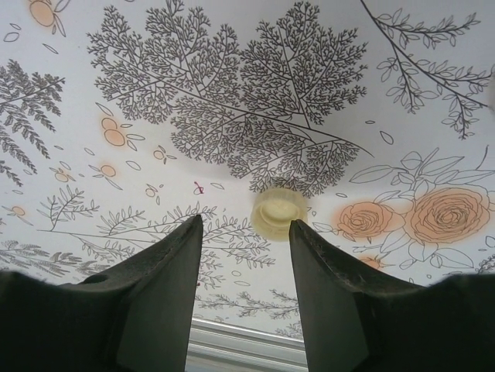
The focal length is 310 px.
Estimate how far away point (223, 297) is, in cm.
23.2
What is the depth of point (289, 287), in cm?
21.2
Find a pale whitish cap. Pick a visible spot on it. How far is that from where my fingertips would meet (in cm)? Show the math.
Where the fingertips would meet: pixel (245, 224), depth ≈ 14.9 cm
Pale whitish cap: pixel (277, 205), depth ≈ 16.6 cm
Forward = object depth − fingertip depth = 16.6 − 14.9 = 1.7 cm
Right of the fingertips ≈ 1.7 cm
Down from the fingertips ≈ -0.8 cm
Distance = √(forward² + right² + down²) = √(1.7² + 1.7² + (-0.8)²) = 2.5 cm
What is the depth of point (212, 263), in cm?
21.0
